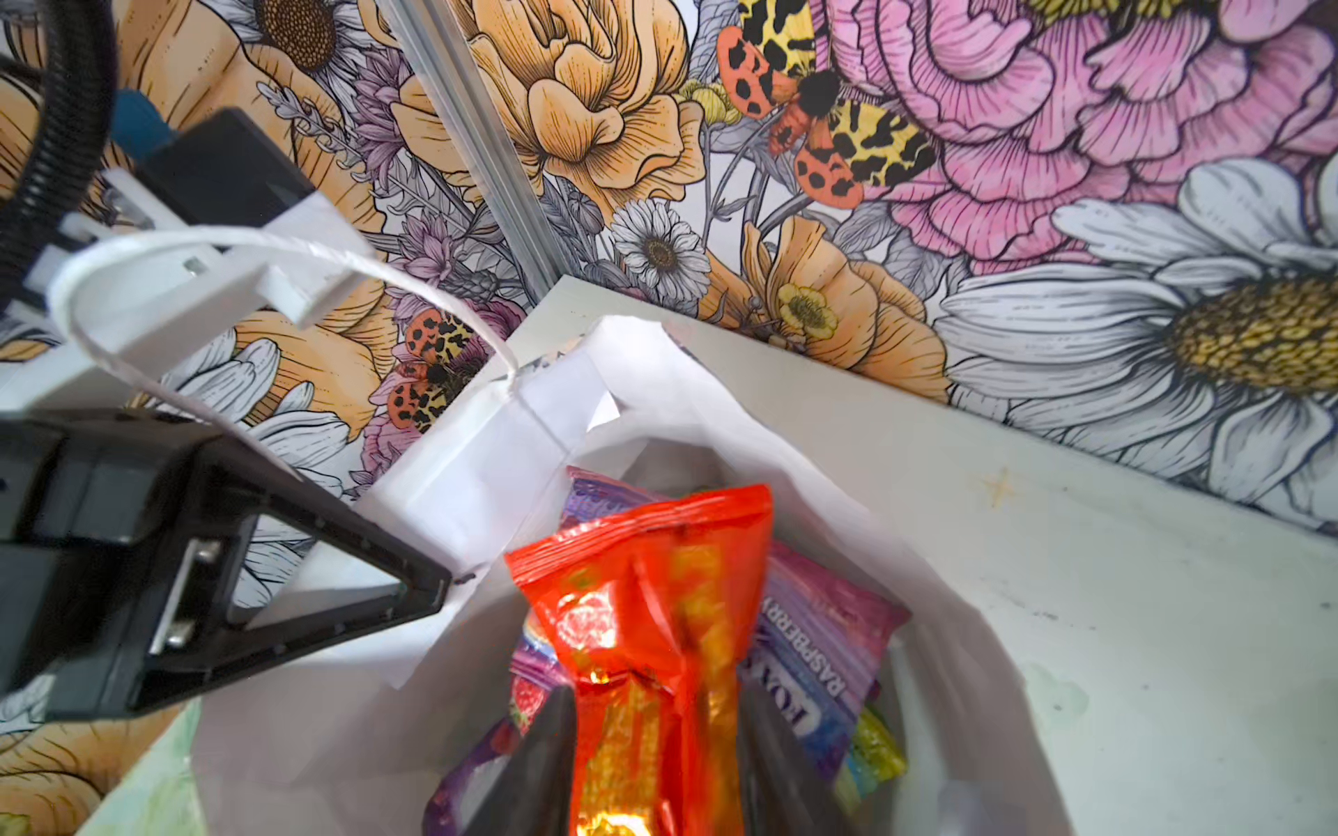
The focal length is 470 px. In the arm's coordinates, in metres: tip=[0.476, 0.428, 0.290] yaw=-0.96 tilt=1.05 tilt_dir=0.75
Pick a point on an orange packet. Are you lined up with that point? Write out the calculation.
Orange packet: pixel (643, 587)
Spot straight below the gripper: (683, 714)
Gap right in the picture ≈ -0.009 m
Gap up in the picture ≈ 0.029 m
Picture right, in the arm's axes = (cos(yaw), sin(yaw)) = (cos(-0.96), sin(-0.96)) = (0.574, -0.819)
Picture up, in the arm's axes = (-sin(yaw), cos(yaw)) = (0.819, 0.574)
Move = gap right × picture right + gap up × picture up = -0.009 × (0.574, -0.819) + 0.029 × (0.819, 0.574) = (0.019, 0.024) m
Goal = tip + move = (0.476, 0.428) + (0.019, 0.024) = (0.495, 0.452) m
Length of the move = √(0.019² + 0.024²) = 0.031 m
Lined up (within 0.02 m)? 0.031 ≥ 0.02, so no
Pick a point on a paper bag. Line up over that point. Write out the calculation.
Paper bag: pixel (485, 480)
Spot straight below the gripper: (683, 714)
Gap right in the picture ≈ -0.076 m
Gap up in the picture ≈ 0.074 m
Picture right, in the arm's axes = (cos(yaw), sin(yaw)) = (cos(-0.96), sin(-0.96)) = (0.574, -0.819)
Picture up, in the arm's axes = (-sin(yaw), cos(yaw)) = (0.819, 0.574)
Move = gap right × picture right + gap up × picture up = -0.076 × (0.574, -0.819) + 0.074 × (0.819, 0.574) = (0.017, 0.105) m
Goal = tip + move = (0.476, 0.428) + (0.017, 0.105) = (0.493, 0.533) m
Length of the move = √(0.017² + 0.105²) = 0.106 m
Lined up before moving (within 0.02 m)? 0.106 ≥ 0.02, so no
